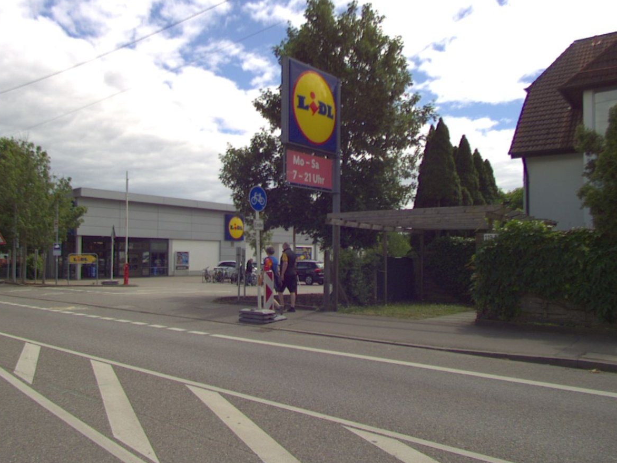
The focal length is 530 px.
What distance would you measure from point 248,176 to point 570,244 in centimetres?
1206

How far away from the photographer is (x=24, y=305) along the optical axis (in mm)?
15740

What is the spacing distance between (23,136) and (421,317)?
985 inches

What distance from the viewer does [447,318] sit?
40.9 feet

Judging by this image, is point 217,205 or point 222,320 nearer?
point 222,320

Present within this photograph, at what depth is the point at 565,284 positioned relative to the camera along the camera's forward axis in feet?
34.6

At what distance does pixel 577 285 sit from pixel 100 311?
11809mm

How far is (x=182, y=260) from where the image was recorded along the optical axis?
46975 millimetres

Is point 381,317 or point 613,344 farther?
point 381,317

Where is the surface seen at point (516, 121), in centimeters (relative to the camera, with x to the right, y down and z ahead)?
(854, -442, 2259)

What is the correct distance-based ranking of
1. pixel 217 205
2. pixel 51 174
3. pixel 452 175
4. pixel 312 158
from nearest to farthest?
1. pixel 312 158
2. pixel 452 175
3. pixel 51 174
4. pixel 217 205

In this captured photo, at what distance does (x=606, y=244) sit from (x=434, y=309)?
5567 mm

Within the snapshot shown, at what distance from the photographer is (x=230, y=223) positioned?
51865 mm

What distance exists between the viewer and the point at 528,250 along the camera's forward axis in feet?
36.0

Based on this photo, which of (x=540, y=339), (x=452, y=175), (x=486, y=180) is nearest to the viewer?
(x=540, y=339)

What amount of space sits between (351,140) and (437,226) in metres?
4.38

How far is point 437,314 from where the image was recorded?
1393 centimetres

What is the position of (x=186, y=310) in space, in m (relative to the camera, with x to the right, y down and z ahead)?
(-3.41, 2.15, 14.47)

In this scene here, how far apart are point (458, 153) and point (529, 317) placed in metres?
10.8

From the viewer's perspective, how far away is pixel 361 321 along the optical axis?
12.0 metres

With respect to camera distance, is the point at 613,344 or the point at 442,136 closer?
the point at 613,344

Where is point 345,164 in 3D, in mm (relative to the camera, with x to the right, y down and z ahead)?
(1318, -2364, 19478)

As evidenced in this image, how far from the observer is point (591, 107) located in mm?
19220
